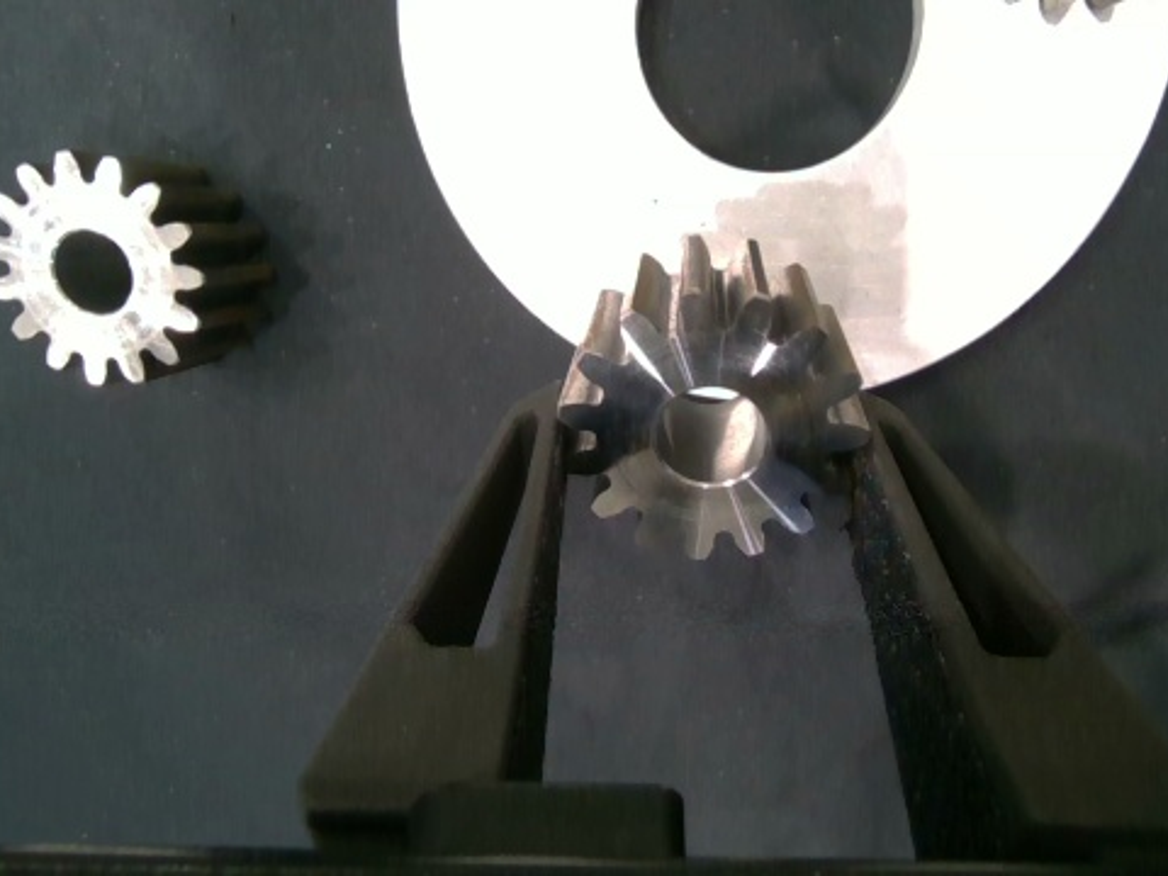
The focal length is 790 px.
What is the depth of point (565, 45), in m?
0.145
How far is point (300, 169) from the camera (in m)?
0.159
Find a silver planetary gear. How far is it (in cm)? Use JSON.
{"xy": [706, 427], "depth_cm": 11.4}
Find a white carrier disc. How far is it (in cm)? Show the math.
Pixel: (538, 147)
Opposite edges: (441, 193), (1118, 193)
Size in pixels = 1118 - 441 = 677 px
Actual size ≈ 12.8 cm
Depth = focal length · actual size / size in pixels = 790 · 12.8 / 677 = 14.9 cm
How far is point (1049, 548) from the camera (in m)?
0.172
